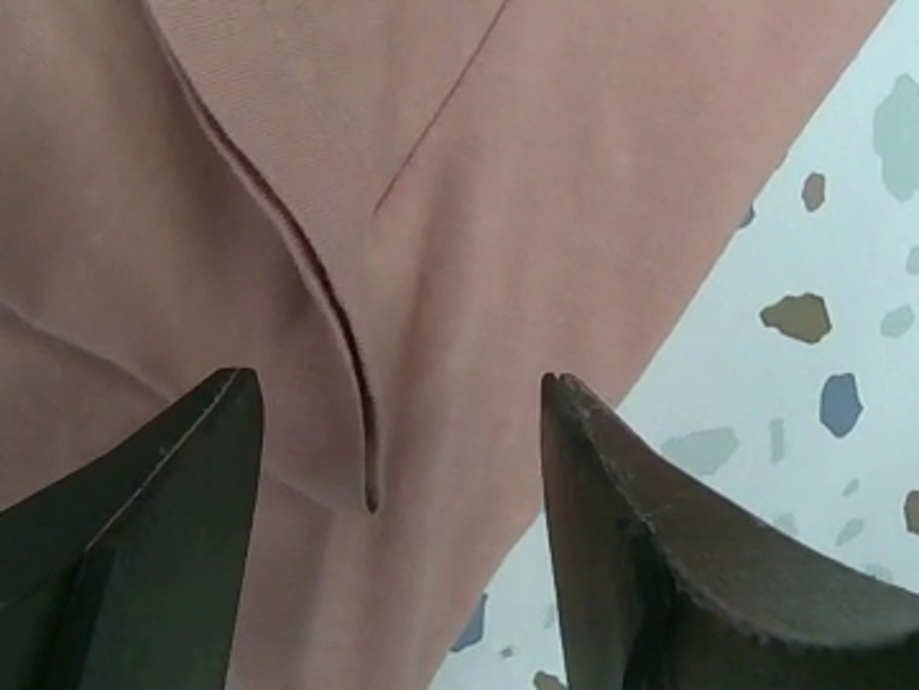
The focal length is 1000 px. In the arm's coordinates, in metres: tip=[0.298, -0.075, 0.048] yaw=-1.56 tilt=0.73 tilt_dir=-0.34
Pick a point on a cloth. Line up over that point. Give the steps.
Cloth: pixel (338, 1)
Spot straight below the gripper: (365, 352)
Gap right in the image ~ -0.001 m
Gap up in the image ~ 0.058 m
Image right, in the arm's axes = (cos(yaw), sin(yaw)) = (cos(-1.56), sin(-1.56)) = (0.011, -1.000)
Image up, in the arm's axes = (-sin(yaw), cos(yaw)) = (1.000, 0.011)
Move = gap right * image right + gap up * image up = -0.001 * (0.011, -1.000) + 0.058 * (1.000, 0.011) = (0.058, 0.002) m
New position = tip + move = (0.298, -0.075) + (0.058, 0.002) = (0.356, -0.073) m
Distance to move = sqrt(0.058**2 + 0.002**2) = 0.058 m
Lined up before moving (within 0.02 m)? 0.058 >= 0.02, so no
